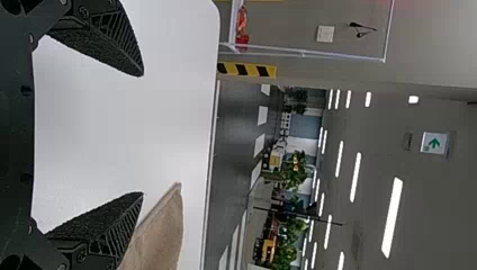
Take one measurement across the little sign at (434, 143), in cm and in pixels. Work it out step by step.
True span ~ 22.3 cm
Edge pixels: (433, 153), (436, 133)
Span in the image = sqrt((436 - 433)**2 + (153 - 133)**2) = 20 px
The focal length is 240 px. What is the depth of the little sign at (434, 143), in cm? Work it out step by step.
Depth = focal length * true span / span in the image = 240 * 22.3 / 20 = 267.6 cm
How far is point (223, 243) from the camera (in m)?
4.663
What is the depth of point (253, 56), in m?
2.114
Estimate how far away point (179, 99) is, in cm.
47.3
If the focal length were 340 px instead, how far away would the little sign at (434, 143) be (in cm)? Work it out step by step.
Depth = focal length * true span / span in the image = 340 * 22.3 / 20 = 379.1 cm
